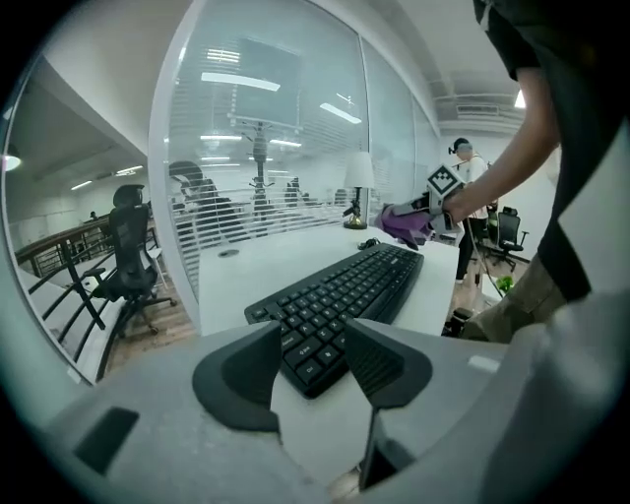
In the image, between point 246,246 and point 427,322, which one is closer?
point 427,322

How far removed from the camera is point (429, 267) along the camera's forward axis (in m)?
0.354

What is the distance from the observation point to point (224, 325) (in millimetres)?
186

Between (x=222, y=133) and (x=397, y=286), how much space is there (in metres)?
0.697

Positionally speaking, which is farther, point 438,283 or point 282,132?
point 282,132

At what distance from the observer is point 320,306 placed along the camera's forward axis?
0.660 feet

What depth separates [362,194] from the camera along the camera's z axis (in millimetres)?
960

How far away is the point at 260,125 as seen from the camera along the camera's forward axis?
47.0 cm

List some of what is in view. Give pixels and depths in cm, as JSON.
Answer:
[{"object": "purple cloth", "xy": [404, 221], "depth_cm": 37.1}, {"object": "black keyboard", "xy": [340, 296], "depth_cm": 22.2}]

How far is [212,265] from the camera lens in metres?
0.361

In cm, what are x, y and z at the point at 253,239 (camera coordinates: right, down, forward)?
(-25.2, -4.0, 57.9)

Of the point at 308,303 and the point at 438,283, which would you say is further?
the point at 438,283

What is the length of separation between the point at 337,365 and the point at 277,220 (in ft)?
1.971

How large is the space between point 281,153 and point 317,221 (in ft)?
1.242

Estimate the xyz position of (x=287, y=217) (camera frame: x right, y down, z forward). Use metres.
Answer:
(-0.126, -0.149, 0.668)

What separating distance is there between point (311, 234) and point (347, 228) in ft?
0.720

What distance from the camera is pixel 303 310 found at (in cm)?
19.3

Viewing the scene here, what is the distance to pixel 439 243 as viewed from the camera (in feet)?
1.800
